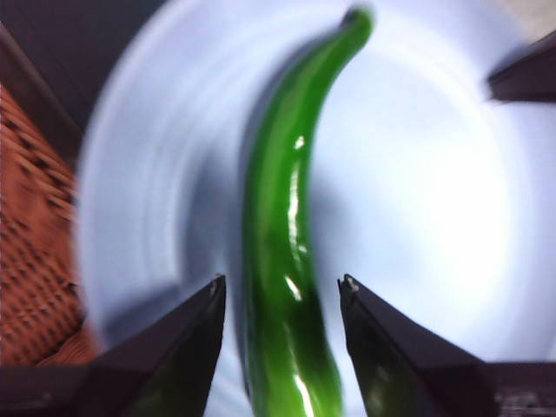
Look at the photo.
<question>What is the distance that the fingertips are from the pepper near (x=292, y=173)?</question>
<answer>5.7 centimetres in a straight line.</answer>
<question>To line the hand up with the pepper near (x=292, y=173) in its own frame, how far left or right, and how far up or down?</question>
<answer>Move 0.3 centimetres to the right and 2.7 centimetres up.</answer>
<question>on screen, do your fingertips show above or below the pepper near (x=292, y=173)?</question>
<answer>The fingertips appear below the pepper near (x=292, y=173) in the picture.</answer>
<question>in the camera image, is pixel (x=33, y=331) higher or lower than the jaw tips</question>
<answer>Pixel (x=33, y=331) is lower in the camera image.</answer>
